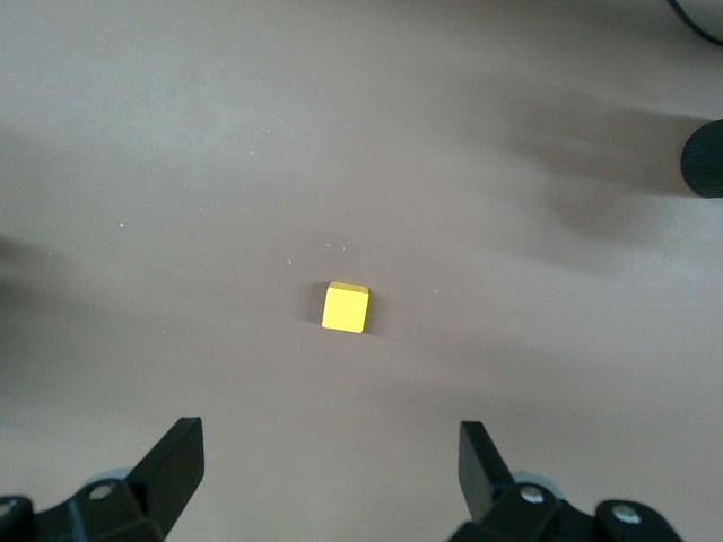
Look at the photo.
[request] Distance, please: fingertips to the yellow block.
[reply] 0.358 m
